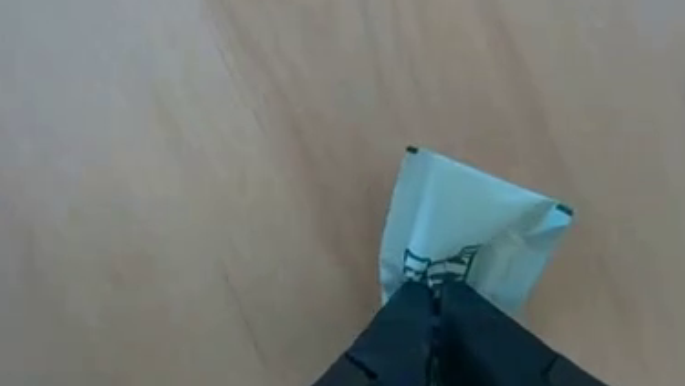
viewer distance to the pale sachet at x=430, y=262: 10.8 centimetres.
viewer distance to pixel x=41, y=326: 11.3 centimetres.
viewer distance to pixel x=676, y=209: 10.8 centimetres.
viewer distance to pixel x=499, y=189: 10.6 centimetres.
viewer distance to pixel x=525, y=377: 6.8 centimetres.
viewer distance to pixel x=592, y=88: 10.8 centimetres.
